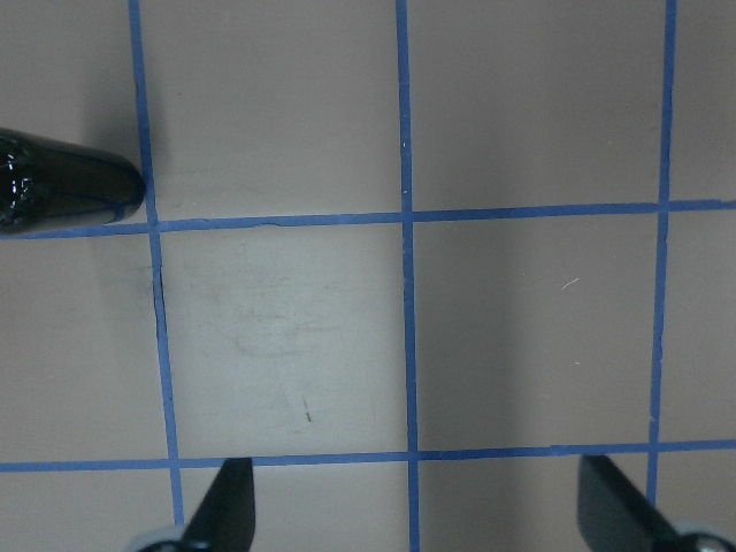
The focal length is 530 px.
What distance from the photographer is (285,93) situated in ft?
1.59

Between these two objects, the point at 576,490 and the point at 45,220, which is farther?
the point at 576,490

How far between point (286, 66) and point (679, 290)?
1.394 ft

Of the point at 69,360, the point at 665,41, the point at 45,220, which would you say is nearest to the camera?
the point at 45,220

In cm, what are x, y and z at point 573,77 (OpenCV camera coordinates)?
(18.2, -18.0, 48.3)

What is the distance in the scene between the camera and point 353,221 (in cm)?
50.1

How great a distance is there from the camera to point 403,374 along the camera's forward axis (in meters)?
0.52

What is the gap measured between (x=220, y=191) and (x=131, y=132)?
97mm

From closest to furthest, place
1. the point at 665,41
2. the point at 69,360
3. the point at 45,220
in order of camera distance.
1. the point at 45,220
2. the point at 665,41
3. the point at 69,360

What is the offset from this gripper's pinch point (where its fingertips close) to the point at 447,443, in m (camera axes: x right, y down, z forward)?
(0.063, 0.110, 0.370)

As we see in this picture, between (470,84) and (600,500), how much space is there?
42.2cm

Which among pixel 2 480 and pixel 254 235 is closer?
pixel 254 235

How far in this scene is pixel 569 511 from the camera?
1.771ft

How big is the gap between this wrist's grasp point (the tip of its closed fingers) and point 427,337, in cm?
35.8

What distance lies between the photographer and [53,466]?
1.758 ft

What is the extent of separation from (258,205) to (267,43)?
146 mm

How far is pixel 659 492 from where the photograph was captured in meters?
0.54

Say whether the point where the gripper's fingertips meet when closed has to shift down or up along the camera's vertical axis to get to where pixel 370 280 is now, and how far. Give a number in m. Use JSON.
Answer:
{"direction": "up", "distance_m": 0.054}

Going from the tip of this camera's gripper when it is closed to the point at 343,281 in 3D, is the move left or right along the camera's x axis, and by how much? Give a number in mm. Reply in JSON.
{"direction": "left", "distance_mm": 40}

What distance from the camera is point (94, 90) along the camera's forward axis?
1.598 feet

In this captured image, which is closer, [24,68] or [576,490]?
[24,68]

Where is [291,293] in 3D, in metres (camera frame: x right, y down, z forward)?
(-0.078, 0.018, 0.511)

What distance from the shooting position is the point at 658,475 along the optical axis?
0.53 m

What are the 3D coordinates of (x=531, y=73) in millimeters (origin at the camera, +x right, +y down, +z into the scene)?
(144, -184, 483)

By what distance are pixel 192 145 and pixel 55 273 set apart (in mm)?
182

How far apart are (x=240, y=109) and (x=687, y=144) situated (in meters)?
0.41

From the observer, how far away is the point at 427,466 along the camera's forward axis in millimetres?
534
